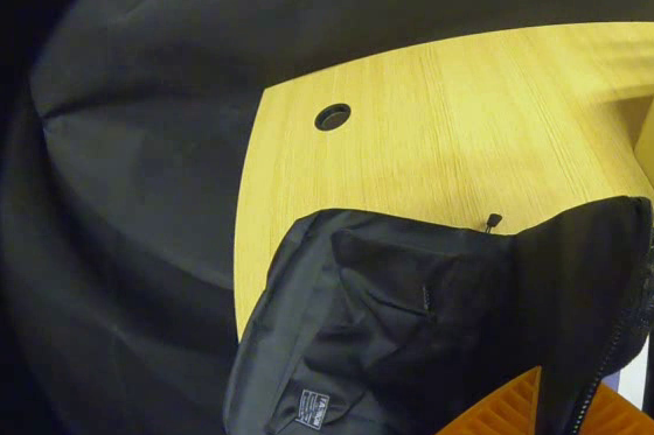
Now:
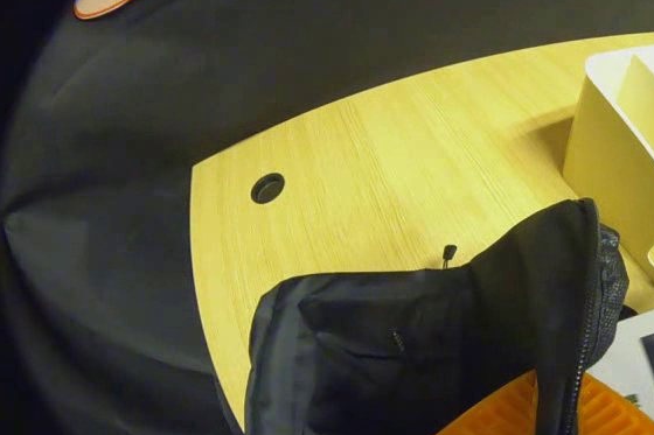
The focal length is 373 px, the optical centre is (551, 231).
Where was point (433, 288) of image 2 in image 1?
[471, 251]
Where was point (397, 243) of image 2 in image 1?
[449, 189]
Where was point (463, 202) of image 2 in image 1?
[525, 160]
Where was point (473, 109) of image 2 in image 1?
[556, 71]
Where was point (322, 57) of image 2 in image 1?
[408, 1]
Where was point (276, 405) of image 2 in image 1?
[278, 332]
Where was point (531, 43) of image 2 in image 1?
[627, 16]
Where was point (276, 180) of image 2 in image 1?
[342, 110]
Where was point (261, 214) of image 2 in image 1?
[320, 140]
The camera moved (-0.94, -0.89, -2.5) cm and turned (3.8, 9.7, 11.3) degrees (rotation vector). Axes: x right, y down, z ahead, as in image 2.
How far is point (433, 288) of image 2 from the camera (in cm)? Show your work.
Match in image 1: (471, 251)
Lens distortion: too large to triangulate
Estimated depth ≈ 35.0 cm
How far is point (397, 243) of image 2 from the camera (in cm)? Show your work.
Match in image 1: (449, 189)
Lens distortion: too large to triangulate
Estimated depth ≈ 42.3 cm
